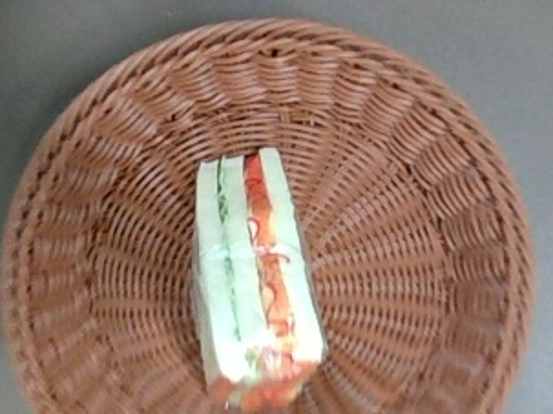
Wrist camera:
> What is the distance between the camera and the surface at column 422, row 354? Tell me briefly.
From the lens, the surface at column 422, row 354 is about 0.430 m away.
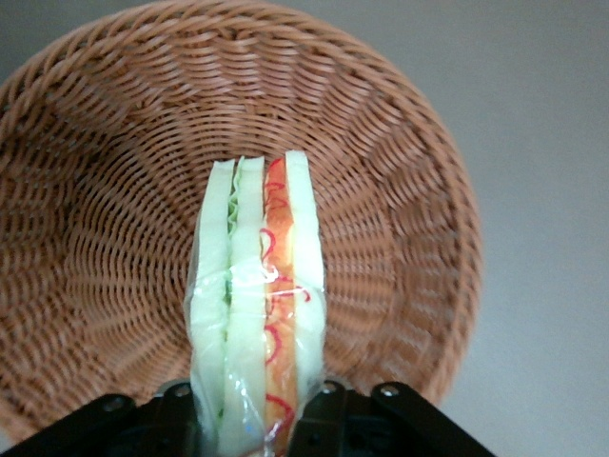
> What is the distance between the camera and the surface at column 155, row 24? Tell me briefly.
From the lens, the surface at column 155, row 24 is about 0.182 m away.
